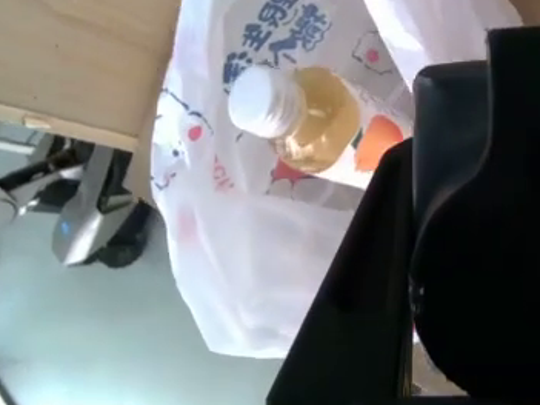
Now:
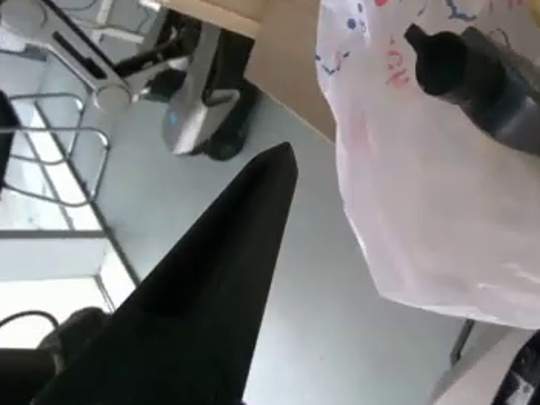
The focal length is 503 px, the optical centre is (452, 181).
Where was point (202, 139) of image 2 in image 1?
[97, 246]
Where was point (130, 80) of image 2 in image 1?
[16, 193]
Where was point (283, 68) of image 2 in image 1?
hidden
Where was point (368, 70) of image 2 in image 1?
[193, 183]
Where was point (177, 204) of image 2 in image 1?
[69, 318]
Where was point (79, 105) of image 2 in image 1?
out of view
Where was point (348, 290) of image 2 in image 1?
[256, 386]
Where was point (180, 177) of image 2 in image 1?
[72, 291]
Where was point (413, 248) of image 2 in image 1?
[238, 312]
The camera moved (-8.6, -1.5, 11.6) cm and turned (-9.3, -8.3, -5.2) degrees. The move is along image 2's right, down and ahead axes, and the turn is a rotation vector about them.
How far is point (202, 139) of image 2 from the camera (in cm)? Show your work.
Match in image 1: (97, 246)
Lens distortion: small
Without the rotation = (97, 246) rotated by (9.3, 8.3, 5.2) degrees = (197, 135)
Disparity in x = 197 - 202 = -5 px, too small to triangulate
Depth: about 166.5 cm
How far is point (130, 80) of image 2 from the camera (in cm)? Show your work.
Match in image 1: (16, 193)
Lens distortion: too large to triangulate
Depth: about 161.4 cm
